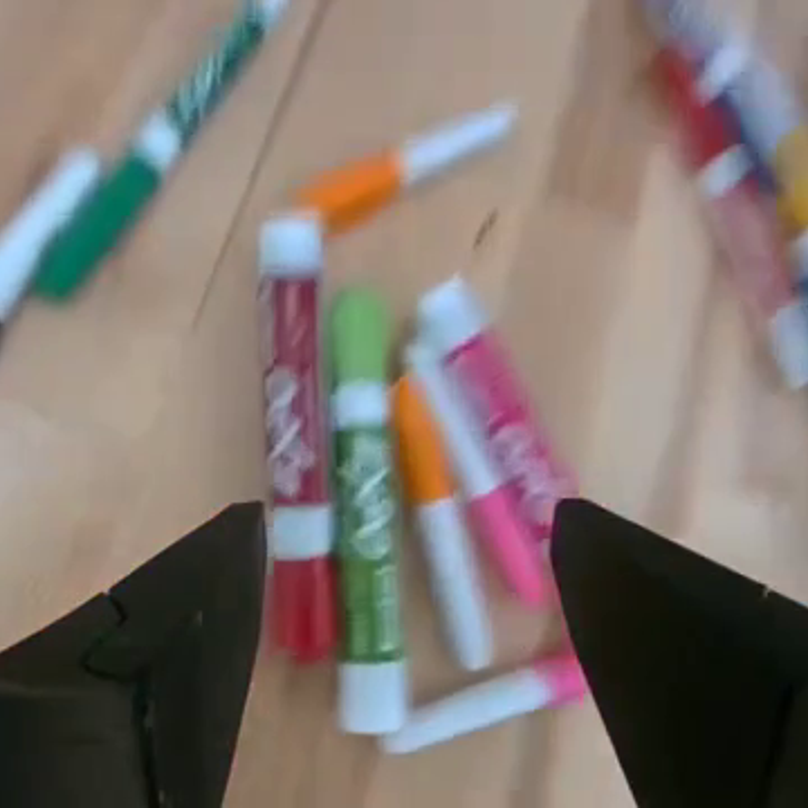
Q1. Given a maximum jaw aperture of 4 centimetres, is the green marker seen at (362, 483) narrow enough to be grasped between the jaws?
A1. Yes

Q2. To bring the green marker seen at (362, 483) to the pink marker seen at (503, 427), is the motion to the right or to the left in the image?
A2. right

Q3. Answer right or left: where is the pink marker seen at (503, 427) relative to the red marker seen at (295, 427) in the photo?
A3. right

